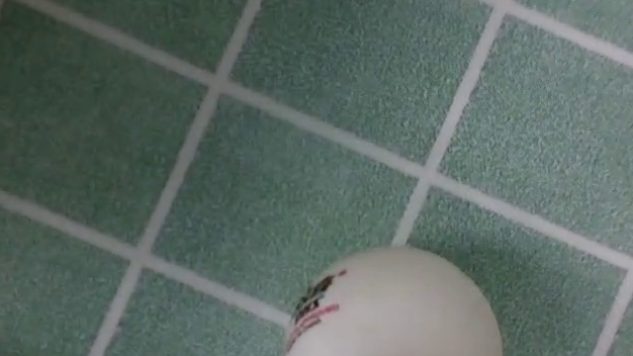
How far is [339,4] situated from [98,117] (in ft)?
0.180

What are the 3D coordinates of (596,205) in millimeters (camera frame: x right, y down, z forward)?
(58, 6, 190)

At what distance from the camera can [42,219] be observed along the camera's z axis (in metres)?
0.187

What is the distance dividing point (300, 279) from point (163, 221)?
30 mm

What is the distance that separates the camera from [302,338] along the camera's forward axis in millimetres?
160

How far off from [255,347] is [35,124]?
6.4 cm

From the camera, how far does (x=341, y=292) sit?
15.9cm

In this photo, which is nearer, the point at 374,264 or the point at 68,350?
the point at 374,264

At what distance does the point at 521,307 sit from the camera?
188mm

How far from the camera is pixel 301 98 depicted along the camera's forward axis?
191 mm

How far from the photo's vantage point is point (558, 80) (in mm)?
192

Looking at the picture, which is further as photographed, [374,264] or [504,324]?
[504,324]

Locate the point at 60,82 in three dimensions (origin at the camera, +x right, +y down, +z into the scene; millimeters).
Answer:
(-52, -19, 190)

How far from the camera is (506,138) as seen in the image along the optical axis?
0.191 meters

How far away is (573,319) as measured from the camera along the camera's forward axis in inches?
7.37

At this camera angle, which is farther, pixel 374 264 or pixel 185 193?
pixel 185 193

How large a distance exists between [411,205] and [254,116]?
0.122ft

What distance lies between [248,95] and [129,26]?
0.028m

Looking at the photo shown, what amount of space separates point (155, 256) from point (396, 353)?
5.9 cm

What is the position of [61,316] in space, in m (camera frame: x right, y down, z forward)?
(-0.051, 0.028, 0.185)

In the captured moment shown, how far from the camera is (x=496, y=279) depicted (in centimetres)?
18.8
